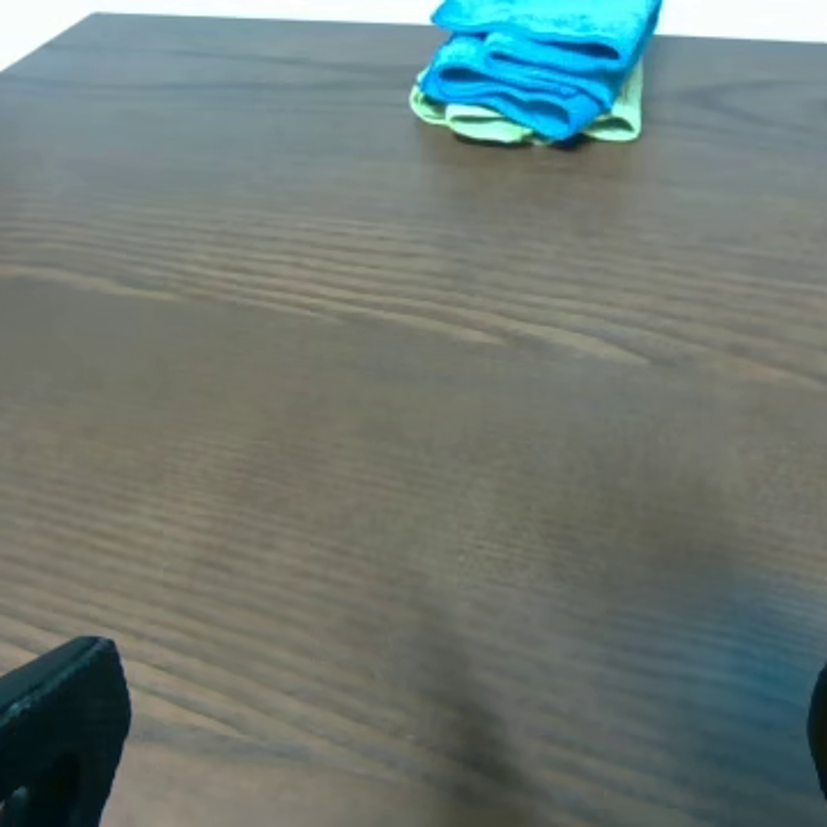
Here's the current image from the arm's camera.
Operator: hmm, the cloth at (538,58)... left of my hand or right?
Robot: right
Operator: How far must the end effector move forward until its tips are level with the cloth at (538,58) in cm? Leave out the unit.
Robot: 38.6
Operator: Gripper vs the cloth at (538,58) in the camera picture: move up or move down to point straight at it?
Robot: up
